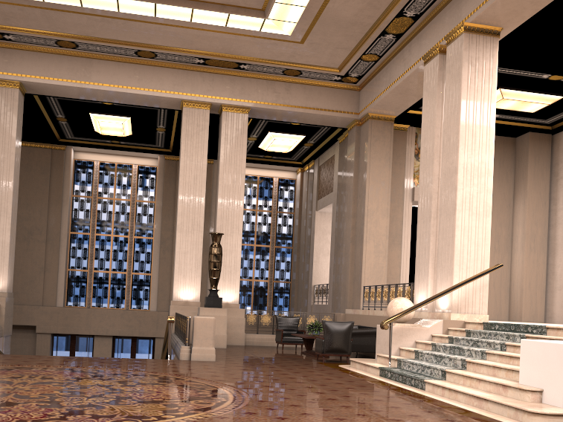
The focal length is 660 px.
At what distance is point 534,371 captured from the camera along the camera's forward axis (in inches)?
278

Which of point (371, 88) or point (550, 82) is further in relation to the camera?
point (371, 88)

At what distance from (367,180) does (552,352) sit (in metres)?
11.2

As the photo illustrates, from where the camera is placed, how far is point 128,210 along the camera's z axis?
24.3 m

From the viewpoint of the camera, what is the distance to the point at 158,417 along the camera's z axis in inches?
225

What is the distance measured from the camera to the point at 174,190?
79.0 ft

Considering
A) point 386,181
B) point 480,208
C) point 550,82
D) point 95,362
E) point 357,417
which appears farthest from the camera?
point 386,181

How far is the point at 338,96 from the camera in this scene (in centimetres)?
1841

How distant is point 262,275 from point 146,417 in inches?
758

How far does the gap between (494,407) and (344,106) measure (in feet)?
41.1

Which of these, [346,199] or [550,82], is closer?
[550,82]

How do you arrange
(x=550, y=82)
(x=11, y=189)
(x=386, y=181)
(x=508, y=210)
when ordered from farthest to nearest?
(x=508, y=210), (x=386, y=181), (x=11, y=189), (x=550, y=82)

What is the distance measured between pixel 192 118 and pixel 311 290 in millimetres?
7935

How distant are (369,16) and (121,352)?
14.7 m

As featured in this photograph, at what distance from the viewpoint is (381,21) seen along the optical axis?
47.8ft

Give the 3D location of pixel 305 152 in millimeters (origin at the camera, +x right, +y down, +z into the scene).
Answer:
(834, -2012, 23337)

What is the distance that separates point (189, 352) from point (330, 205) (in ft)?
35.2

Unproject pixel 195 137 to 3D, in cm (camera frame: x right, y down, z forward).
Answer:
(-227, -192, 1764)

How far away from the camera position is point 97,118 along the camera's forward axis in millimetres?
19894

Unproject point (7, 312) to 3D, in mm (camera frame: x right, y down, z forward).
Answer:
(-6809, 2519, 16163)

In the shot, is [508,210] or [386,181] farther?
[508,210]

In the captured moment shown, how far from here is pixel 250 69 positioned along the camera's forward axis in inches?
698

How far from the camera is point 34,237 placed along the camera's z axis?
22.9 meters
